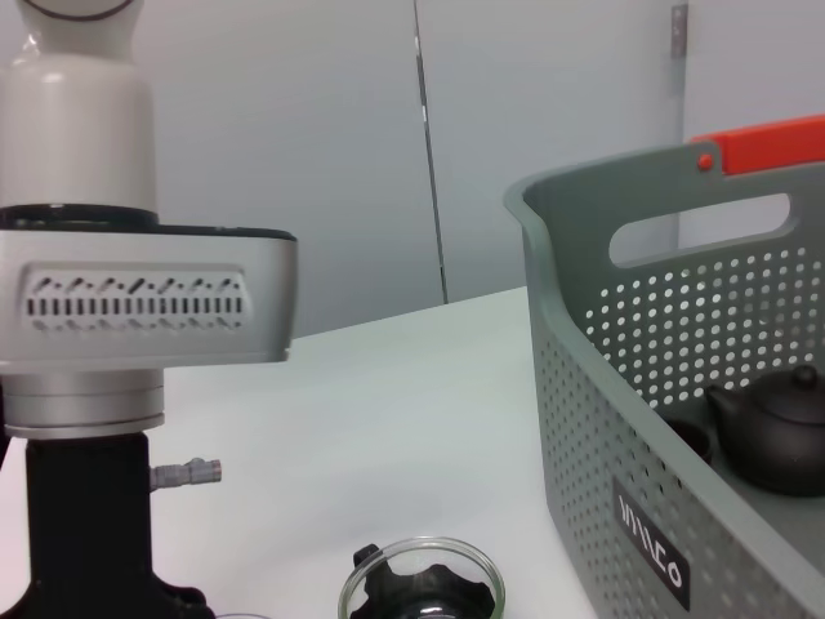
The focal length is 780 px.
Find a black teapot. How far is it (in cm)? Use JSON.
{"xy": [774, 444], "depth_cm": 42.7}
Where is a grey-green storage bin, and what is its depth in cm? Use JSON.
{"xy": [645, 424], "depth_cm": 26.3}
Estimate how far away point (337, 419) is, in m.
0.573
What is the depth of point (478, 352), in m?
0.634
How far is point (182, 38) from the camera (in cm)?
66.6
